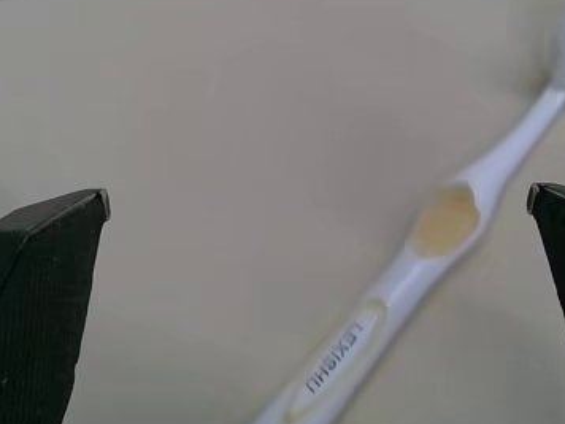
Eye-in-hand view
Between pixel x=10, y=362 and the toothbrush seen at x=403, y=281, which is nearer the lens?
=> Pixel x=10, y=362
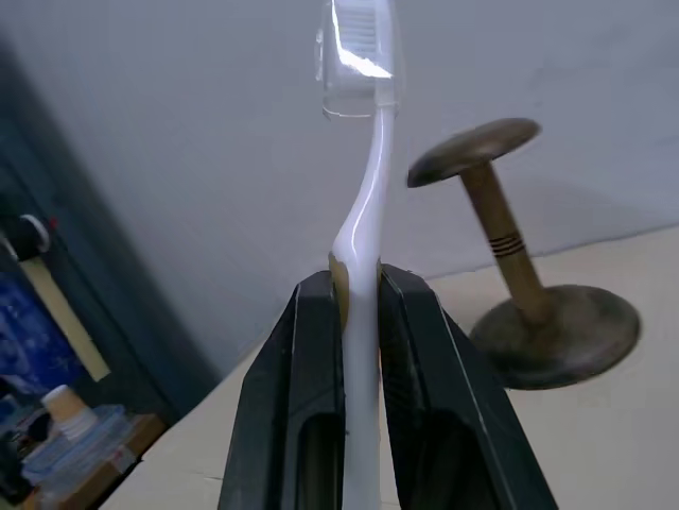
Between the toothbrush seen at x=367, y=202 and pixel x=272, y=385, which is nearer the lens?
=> Pixel x=272, y=385
